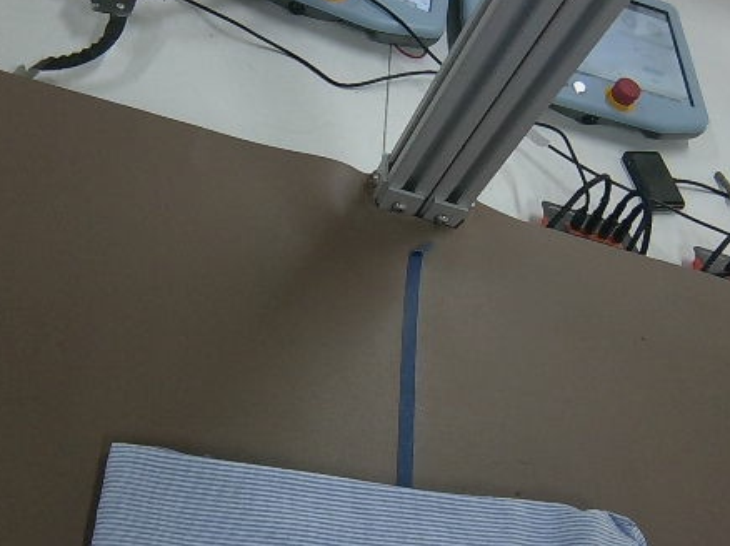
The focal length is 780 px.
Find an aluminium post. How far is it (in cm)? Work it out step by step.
Position in the image: (529, 49)
Opposite edges: (480, 5), (571, 74)
Span in pixels = sqrt((571 - 480)^2 + (74 - 5)^2) = 114 px
Actual span: about 6.6 cm
Depth = focal length * actual span / span in pixels = 780 * 6.6 / 114 = 45.2 cm
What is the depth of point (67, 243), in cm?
45.1
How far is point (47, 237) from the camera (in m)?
0.450
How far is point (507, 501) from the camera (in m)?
0.458
